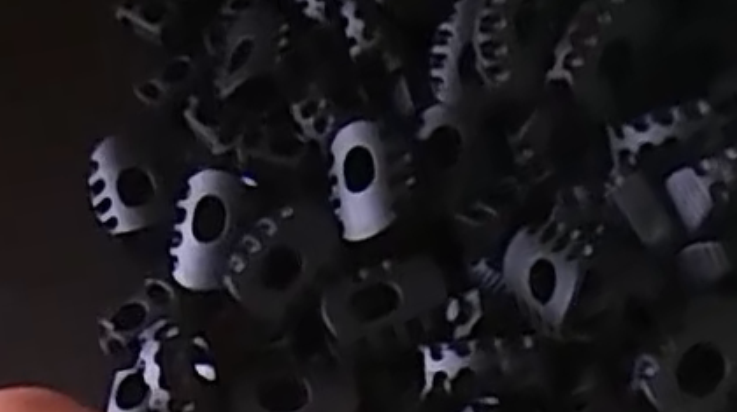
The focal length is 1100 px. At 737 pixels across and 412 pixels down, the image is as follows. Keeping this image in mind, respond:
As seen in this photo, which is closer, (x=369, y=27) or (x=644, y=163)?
(x=644, y=163)

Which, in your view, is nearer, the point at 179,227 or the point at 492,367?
the point at 492,367

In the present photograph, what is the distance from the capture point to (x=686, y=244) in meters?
0.169

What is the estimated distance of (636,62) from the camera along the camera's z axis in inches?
7.04

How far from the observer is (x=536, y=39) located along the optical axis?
0.183 m

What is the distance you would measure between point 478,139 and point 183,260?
56 millimetres

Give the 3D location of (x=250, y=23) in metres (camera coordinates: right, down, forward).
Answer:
(-0.022, -0.034, 0.204)

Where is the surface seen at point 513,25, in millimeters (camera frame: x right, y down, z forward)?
(24, -30, 182)

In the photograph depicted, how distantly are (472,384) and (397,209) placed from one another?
0.105 ft

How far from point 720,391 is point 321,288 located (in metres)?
0.065

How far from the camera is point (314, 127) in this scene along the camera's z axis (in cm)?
19.6

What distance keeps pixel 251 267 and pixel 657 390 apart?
0.223 ft

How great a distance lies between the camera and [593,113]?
181 mm

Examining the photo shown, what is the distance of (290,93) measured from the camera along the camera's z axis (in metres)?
0.197

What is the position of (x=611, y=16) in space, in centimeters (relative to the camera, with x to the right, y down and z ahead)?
(3.9, -3.1, 17.8)

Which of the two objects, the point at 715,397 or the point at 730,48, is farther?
the point at 730,48

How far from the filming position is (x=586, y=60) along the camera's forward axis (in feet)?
0.578

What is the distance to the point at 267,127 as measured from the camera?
19.8 centimetres

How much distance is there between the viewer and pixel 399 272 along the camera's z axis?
182 mm

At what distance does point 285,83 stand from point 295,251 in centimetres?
3.3

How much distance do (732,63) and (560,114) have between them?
29mm
